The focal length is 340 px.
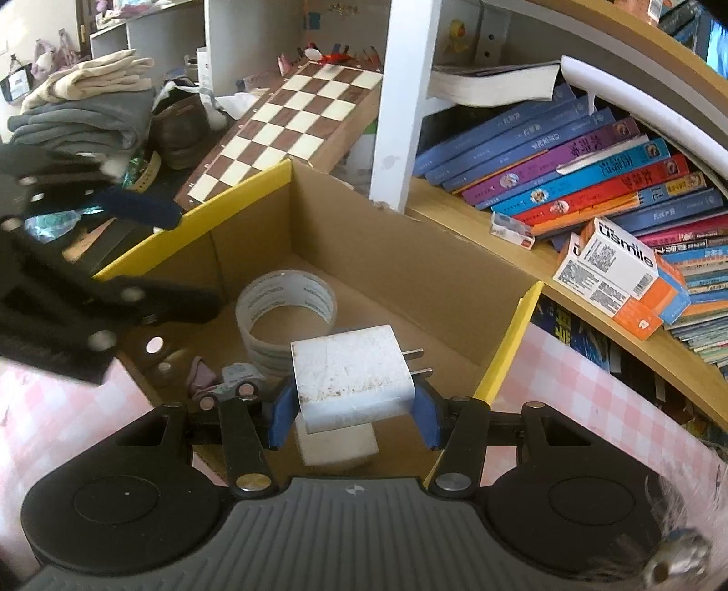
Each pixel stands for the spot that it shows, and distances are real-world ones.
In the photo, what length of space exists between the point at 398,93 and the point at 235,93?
430 mm

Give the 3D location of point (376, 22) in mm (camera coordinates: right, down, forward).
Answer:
(42, -520, 467)

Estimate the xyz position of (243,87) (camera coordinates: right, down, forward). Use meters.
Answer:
(-0.209, -0.411, 0.524)

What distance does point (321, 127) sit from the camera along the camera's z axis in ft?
1.11

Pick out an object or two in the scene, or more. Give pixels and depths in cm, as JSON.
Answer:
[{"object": "white plug charger", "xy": [351, 378], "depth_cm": 13.3}, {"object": "white block", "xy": [339, 443], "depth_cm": 21.5}, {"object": "shoe", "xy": [178, 125], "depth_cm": 34.3}, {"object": "pink checked cloth", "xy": [587, 400], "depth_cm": 27.9}, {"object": "small toy car", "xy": [237, 380], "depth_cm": 22.7}]

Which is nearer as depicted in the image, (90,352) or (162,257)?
(90,352)

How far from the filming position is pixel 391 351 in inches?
5.63

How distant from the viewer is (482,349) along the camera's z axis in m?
0.28

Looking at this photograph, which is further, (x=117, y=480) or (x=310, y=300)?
(x=310, y=300)

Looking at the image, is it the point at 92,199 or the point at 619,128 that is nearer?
the point at 92,199

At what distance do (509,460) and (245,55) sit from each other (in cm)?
73.9

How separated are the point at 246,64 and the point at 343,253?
50.3 centimetres

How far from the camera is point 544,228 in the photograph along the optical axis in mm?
331

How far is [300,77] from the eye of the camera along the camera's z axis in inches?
14.83

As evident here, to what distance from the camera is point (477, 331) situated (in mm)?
268

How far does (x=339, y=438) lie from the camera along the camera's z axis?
8.56 inches

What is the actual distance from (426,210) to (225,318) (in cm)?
25.2

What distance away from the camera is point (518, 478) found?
5.2cm
